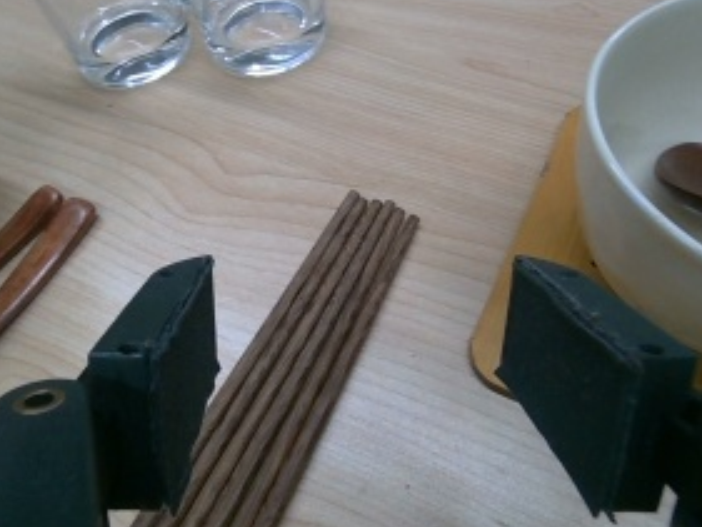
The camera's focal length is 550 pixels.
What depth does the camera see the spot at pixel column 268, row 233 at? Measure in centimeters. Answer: 21.8 cm
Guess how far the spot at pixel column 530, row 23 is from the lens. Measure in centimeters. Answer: 28.0 cm
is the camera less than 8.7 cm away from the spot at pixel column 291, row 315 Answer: Nope
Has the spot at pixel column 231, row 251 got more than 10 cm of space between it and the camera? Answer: Yep
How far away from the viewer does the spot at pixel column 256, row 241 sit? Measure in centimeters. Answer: 21.6 cm
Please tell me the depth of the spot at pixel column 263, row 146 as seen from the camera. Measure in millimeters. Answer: 245 mm
